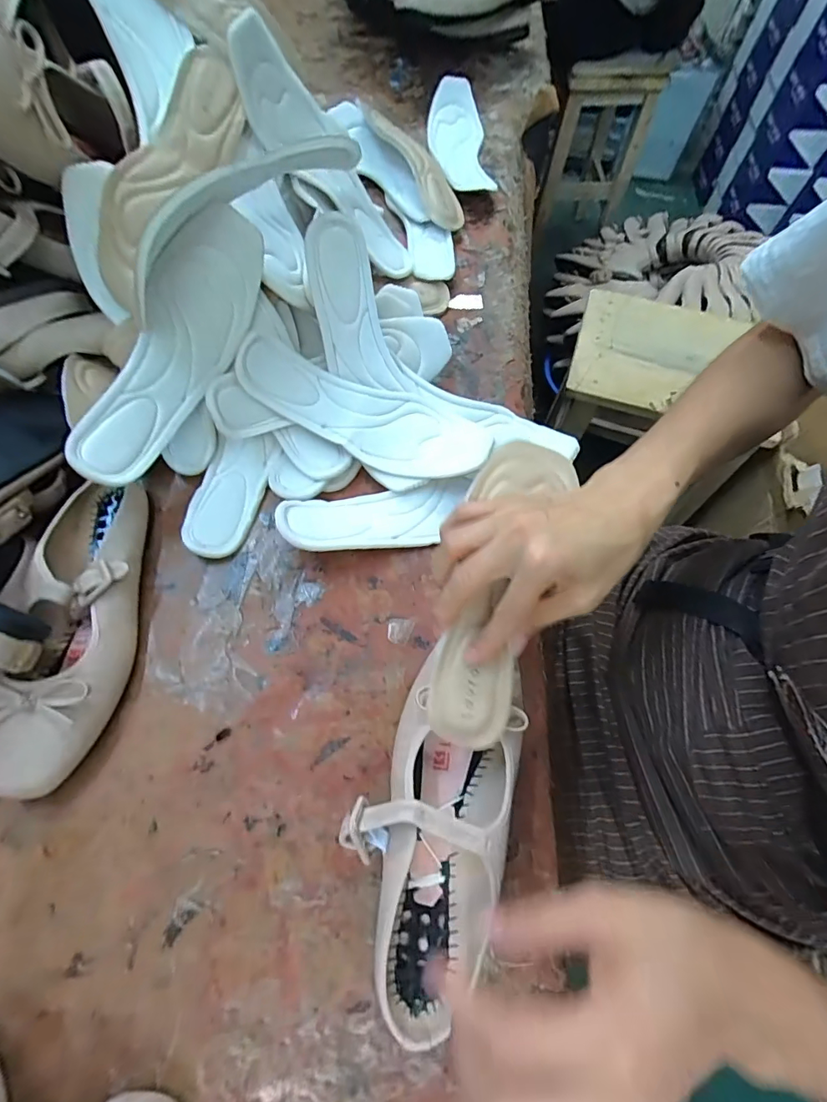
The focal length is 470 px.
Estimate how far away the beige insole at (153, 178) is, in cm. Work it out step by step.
Edge pixels: (229, 68), (104, 281)
True size: about 20.2 cm
Size in the image = sqrt((229 - 104)^2 + (281 - 68)^2) = 247 px
Distance from the camera = focal length * true size / size in the image = 470 * 20.2 / 247 = 38.4 cm
